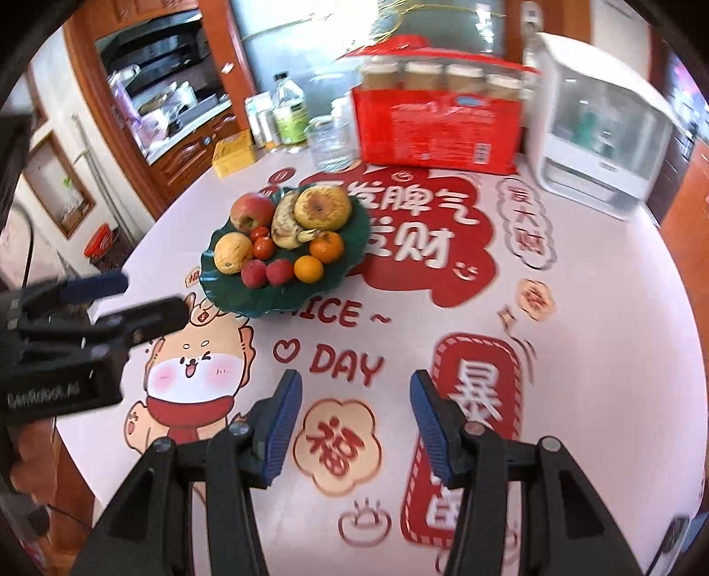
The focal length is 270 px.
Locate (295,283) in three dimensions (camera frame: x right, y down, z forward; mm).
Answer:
(-70, -6, 314)

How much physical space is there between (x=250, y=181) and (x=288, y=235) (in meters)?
0.304

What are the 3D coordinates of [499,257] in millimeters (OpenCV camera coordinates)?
(182, -41, 308)

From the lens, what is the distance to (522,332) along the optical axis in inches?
9.67

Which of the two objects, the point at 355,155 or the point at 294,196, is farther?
the point at 355,155

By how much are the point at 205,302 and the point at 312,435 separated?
0.758 feet

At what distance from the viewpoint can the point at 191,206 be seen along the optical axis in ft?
1.677

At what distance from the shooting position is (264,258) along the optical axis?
33.8cm

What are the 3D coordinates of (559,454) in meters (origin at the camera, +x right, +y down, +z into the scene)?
(0.067, 0.053, 0.057)

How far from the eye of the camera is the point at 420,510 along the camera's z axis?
0.541ft

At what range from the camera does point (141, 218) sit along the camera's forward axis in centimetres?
116.1

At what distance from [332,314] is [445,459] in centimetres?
23.1

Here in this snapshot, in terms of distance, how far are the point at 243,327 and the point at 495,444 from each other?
29.1 centimetres

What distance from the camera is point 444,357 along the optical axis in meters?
0.246

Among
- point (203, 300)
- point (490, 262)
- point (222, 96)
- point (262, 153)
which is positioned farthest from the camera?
point (222, 96)

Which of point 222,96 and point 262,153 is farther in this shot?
point 222,96

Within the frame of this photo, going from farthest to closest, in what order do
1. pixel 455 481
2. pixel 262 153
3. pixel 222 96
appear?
pixel 222 96 → pixel 262 153 → pixel 455 481

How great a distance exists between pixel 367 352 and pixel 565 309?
0.792ft

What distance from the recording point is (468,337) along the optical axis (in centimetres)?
25.4

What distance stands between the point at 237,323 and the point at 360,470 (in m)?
0.215

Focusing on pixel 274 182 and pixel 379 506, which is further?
pixel 274 182

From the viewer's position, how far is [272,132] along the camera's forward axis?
0.553 m

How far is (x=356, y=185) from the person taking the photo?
0.436m
